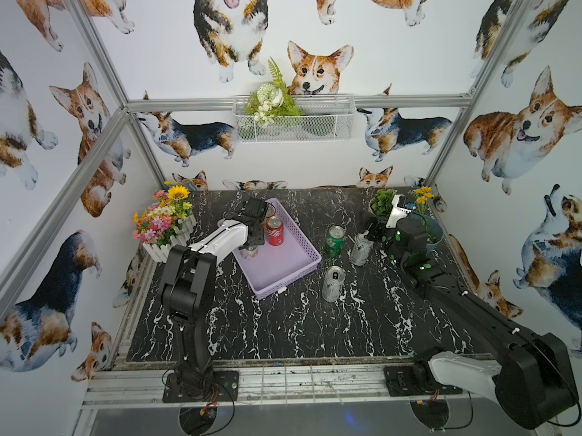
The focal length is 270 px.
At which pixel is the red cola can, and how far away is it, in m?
(275, 224), 0.975 m
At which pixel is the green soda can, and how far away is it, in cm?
(334, 242), 95.6 cm
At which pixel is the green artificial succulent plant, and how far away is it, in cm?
(382, 203), 99.8 cm
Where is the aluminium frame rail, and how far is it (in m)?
(118, 389), 0.761 m
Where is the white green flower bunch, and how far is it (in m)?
(272, 100), 0.792 m
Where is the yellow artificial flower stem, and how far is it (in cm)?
(422, 194), 96.3 cm
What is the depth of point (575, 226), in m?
0.642
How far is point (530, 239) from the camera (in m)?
0.766
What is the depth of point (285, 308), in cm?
89.6
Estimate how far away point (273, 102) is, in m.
0.787
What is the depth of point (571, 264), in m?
0.655
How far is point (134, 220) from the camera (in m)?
0.924
